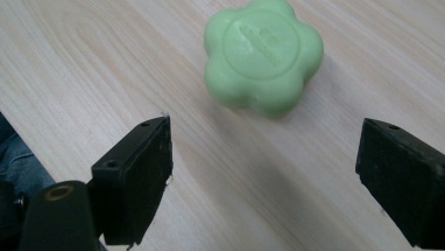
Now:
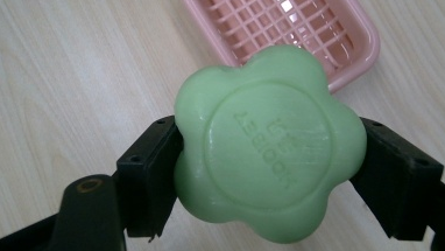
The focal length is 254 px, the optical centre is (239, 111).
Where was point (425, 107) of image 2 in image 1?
out of view
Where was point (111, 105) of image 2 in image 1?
out of view
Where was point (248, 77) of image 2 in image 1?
moved
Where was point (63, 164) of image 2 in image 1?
out of view
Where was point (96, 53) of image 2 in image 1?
out of view
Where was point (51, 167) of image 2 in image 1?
out of view
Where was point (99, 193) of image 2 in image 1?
on the gripper
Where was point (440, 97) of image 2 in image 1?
out of view
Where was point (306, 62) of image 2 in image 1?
moved
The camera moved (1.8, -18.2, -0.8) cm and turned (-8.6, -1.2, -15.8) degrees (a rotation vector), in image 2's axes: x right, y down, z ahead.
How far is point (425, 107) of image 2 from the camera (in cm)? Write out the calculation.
Same point in image 1: out of view, so can't triangulate
Depth by eye ~ 17.5 cm
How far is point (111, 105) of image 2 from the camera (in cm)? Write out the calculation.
Same point in image 1: out of view, so can't triangulate
Depth by eye ~ 17.4 cm
